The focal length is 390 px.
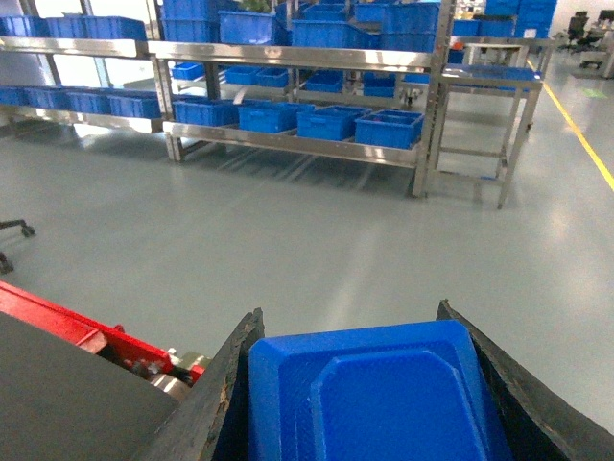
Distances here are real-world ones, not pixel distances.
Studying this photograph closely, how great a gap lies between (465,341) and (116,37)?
3.292m

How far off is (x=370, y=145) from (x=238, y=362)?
2.475 metres

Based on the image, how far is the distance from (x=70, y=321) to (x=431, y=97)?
224.7cm

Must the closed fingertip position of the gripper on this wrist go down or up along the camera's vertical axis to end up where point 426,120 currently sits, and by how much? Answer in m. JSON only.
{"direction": "up", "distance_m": 0.756}

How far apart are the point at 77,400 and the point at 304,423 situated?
41.7 centimetres

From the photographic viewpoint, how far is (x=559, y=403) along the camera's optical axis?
6.7 cm

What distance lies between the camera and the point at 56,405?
1.239ft

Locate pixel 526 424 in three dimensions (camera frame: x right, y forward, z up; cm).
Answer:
(3.5, 6.4, -3.0)

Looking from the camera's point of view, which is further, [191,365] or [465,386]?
[191,365]

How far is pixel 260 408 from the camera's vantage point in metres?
0.071

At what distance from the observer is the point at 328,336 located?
74 mm

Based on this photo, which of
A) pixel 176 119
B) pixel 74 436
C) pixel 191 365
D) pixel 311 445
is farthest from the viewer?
pixel 176 119

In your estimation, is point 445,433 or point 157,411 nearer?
point 445,433

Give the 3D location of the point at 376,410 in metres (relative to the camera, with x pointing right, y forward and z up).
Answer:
(0.010, 0.065, -0.028)

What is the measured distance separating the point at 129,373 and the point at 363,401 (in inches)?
16.54

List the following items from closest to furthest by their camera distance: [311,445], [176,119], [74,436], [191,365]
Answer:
[311,445], [74,436], [191,365], [176,119]

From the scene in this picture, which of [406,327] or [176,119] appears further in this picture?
[176,119]

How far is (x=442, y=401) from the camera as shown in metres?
0.065

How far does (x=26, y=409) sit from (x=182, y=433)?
0.426 metres

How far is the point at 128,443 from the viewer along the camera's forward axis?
1.160 feet

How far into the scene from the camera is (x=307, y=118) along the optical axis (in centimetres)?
257.5

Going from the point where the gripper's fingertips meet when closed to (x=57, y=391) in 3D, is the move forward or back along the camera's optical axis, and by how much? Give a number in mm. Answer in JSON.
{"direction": "forward", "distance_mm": 291}

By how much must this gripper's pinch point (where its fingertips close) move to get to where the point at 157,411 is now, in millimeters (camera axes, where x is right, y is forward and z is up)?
(-164, 280, -146)

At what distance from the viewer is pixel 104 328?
483 mm

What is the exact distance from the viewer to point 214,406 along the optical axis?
0.064m

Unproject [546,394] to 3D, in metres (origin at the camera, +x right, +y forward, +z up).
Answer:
(0.041, 0.069, -0.027)

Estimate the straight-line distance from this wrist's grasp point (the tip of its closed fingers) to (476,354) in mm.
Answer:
33
